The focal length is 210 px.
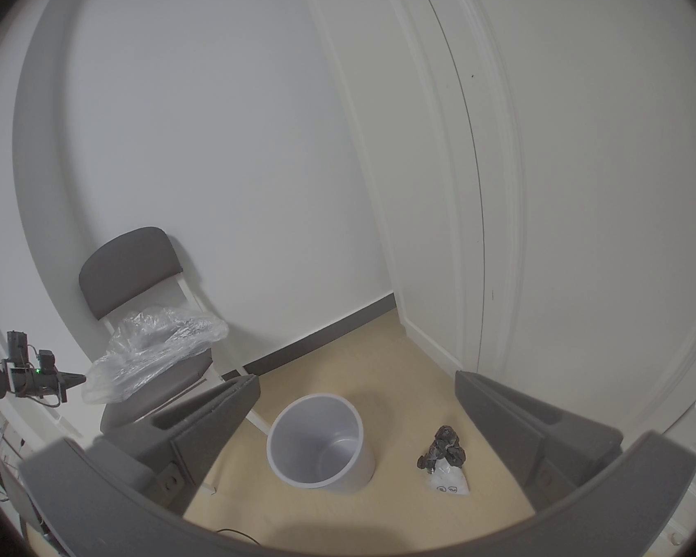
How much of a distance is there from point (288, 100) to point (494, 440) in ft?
3.02

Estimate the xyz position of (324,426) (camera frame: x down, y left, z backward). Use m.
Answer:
(0.428, 0.071, -0.541)

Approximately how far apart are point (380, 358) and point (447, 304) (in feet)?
1.49

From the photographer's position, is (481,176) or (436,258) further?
(436,258)

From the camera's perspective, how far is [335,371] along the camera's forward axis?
851 millimetres

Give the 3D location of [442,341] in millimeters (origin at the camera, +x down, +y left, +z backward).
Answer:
(193, -284, -596)

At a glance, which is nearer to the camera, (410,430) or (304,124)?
(410,430)

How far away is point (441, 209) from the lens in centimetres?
37.4

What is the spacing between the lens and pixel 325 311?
0.95 metres

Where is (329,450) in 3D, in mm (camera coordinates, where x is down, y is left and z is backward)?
(535, 61, -552)

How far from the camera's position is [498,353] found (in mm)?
378

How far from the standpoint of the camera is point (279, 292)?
2.760 ft

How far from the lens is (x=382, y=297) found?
103.8cm

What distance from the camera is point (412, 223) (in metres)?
0.48

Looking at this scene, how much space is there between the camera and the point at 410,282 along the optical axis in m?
0.63

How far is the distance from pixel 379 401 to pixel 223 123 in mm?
1098

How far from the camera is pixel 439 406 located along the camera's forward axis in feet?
1.92

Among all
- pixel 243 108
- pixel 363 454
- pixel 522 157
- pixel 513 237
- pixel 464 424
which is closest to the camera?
pixel 522 157

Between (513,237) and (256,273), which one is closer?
(513,237)

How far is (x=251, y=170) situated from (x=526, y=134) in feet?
2.49

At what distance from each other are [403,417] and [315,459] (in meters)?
0.30

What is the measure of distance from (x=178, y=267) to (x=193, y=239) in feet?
0.37

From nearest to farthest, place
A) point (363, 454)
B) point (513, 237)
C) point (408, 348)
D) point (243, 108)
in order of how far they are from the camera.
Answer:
point (513, 237), point (363, 454), point (243, 108), point (408, 348)
